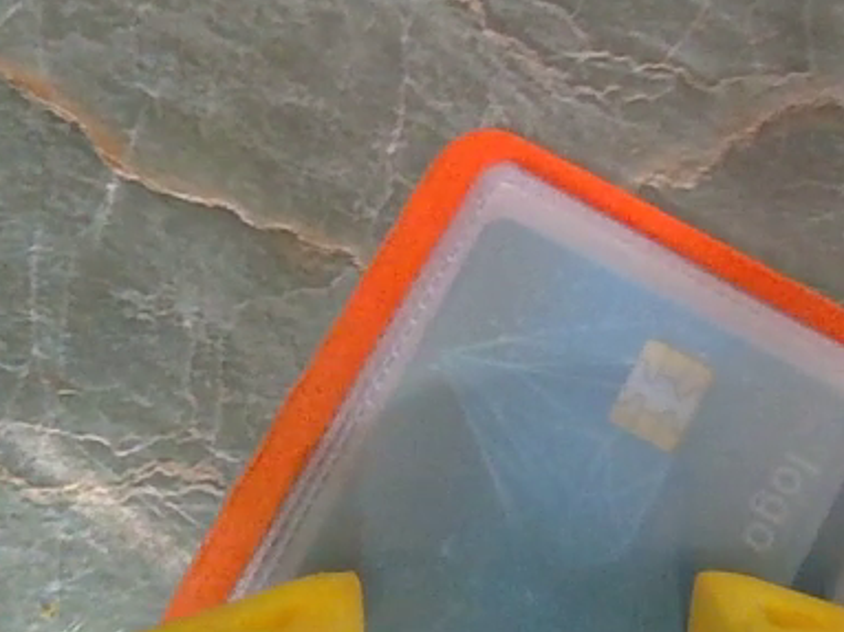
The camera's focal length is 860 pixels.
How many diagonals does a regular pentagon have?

A regular pentagon has five diagonals.

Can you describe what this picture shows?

A bluish chip card sits in a clear sleeve with an orange border on a grey-green stone-patterned surface, with two yellow gripper fingers at the bottom edge.

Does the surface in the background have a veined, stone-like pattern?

Yes, it does.

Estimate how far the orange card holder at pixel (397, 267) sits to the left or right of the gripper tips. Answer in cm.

Probably 1.6 centimeters left.

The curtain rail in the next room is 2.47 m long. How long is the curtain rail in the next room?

The curtain rail is 2.47 m long.

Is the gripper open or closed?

The gripper is open, with a wide gap between its fingers.

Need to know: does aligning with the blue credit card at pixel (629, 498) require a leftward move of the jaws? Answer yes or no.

no

